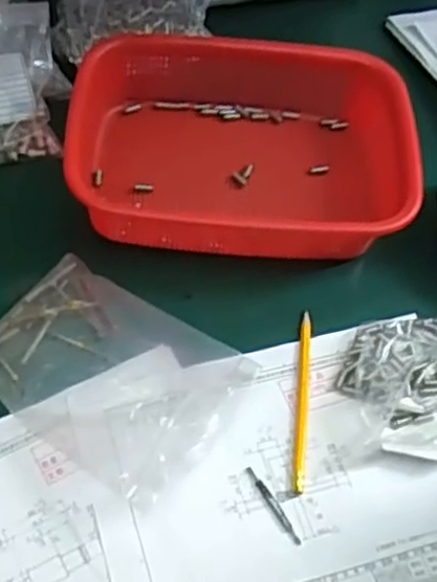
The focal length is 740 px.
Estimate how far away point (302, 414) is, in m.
0.57
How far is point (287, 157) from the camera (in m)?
0.62
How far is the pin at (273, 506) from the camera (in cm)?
53.2
